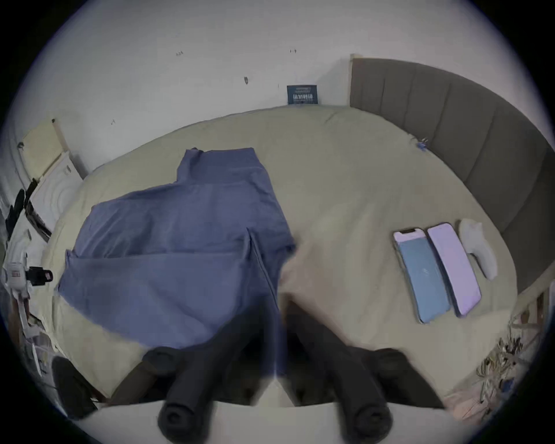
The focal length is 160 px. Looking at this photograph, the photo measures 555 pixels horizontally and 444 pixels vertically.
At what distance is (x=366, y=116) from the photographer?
547mm

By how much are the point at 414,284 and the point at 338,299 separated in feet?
0.410

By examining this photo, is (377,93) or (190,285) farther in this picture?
(377,93)

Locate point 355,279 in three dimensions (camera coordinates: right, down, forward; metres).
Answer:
(0.107, 0.079, 0.200)

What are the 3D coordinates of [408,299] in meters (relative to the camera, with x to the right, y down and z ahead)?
(0.187, 0.110, 0.169)

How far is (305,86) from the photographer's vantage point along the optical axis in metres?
0.760

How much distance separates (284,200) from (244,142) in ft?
0.972

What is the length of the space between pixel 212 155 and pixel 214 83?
707 mm

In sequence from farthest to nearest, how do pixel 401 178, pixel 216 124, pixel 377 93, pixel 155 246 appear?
1. pixel 216 124
2. pixel 377 93
3. pixel 401 178
4. pixel 155 246

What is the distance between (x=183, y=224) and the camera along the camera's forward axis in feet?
0.859

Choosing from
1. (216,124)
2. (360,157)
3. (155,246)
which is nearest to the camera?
(155,246)

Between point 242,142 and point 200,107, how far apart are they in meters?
0.644

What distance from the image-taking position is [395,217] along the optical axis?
0.249m

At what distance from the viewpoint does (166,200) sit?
29.8 centimetres

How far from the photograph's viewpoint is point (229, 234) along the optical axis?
0.833ft

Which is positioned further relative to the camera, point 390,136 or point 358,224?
point 390,136

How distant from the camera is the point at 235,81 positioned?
0.695 meters

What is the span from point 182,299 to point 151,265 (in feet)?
0.286

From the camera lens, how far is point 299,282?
20.7 cm

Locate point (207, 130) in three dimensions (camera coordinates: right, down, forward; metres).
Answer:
(-0.322, -0.423, 0.636)

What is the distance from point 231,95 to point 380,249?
3.421ft

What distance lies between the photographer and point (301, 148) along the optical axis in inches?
15.97

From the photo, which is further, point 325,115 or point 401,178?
point 325,115
